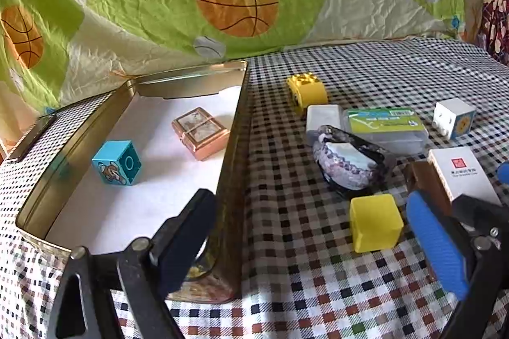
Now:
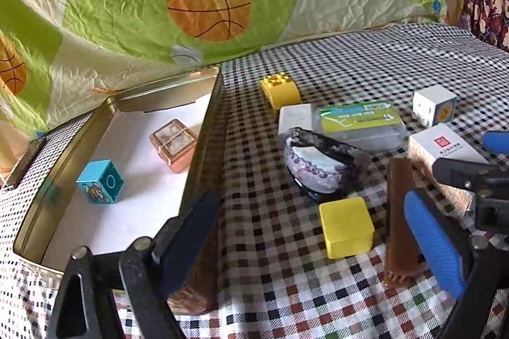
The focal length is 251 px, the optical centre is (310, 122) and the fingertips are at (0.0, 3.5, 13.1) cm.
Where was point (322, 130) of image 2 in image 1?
[351, 130]
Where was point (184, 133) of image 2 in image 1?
[210, 122]
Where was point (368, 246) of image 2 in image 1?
[394, 242]
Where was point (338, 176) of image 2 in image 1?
[369, 174]
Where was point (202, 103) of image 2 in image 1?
[227, 95]
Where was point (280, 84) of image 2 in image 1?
[308, 83]
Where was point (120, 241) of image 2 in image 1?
[136, 225]
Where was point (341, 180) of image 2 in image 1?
[372, 178]
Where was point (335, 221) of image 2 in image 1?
[365, 215]
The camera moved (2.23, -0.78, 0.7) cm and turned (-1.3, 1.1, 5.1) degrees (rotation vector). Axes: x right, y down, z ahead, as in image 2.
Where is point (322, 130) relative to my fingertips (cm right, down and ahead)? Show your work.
Match in image 1: (351, 130)
Lens distortion: small
Corrected for the turn = (351, 130) rotated by (1.3, -1.1, -5.1) degrees = (346, 121)
Shift in x = 346 - 322 = 24 px
Pixels from centre = 346 - 310 = 36 px
Depth = (focal length · move right - pixels from centre · move ahead) / shift = (251 · 2.23 - 36 · 0.7) / 24 = (559.73 - 25.2) / 24 = 534.53 / 24 = 22.3 cm
Right of the camera = (x - centre x) · depth / focal length = (322 - 310) · 22.3 / 251 = 1.1 cm
Down from the camera = (y - centre y) · depth / focal length = (130 - 122) · 22.3 / 251 = 0.7 cm
From the fingertips = (right, down, depth) - fingertips = (1.1, 0.7, 22.3) - (0.0, 3.5, 13.1) = (1.1, -2.8, 9.2) cm
Between the fingers? no
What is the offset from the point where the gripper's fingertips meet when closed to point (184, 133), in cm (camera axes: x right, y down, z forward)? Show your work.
Match in image 1: (210, 122)
Lens distortion: too large to triangulate
Estimated depth ≈ 23.6 cm
Right of the camera ≈ -13.0 cm
Down from the camera ≈ 1.2 cm
From the fingertips = (right, down, depth) - fingertips = (-13.0, 1.2, 23.6) - (0.0, 3.5, 13.1) = (-13.0, -2.3, 10.5) cm
Between the fingers? no
